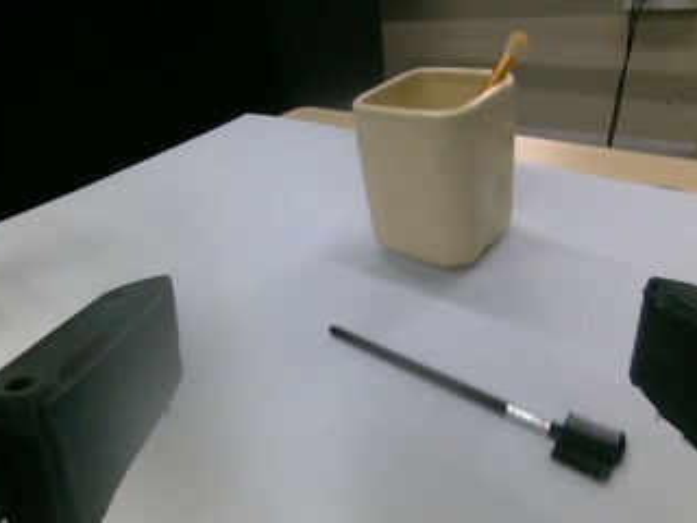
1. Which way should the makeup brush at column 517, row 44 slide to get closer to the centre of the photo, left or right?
left
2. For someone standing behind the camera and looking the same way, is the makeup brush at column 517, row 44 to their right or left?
right
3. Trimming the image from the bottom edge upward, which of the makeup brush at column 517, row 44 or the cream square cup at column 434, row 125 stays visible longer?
the makeup brush
